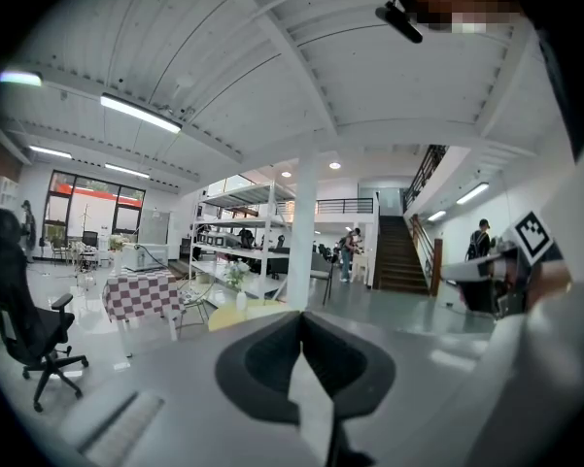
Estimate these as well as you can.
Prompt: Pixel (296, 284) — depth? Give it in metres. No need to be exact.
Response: Approximately 1.8 m

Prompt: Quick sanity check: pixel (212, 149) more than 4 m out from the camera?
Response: No

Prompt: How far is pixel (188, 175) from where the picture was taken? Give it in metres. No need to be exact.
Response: Approximately 3.5 m

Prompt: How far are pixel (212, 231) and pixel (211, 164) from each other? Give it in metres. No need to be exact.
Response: Approximately 1.9 m

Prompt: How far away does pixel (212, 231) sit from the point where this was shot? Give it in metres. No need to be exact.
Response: Approximately 2.4 m

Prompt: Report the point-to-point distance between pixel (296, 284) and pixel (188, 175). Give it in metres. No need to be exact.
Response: Approximately 4.1 m

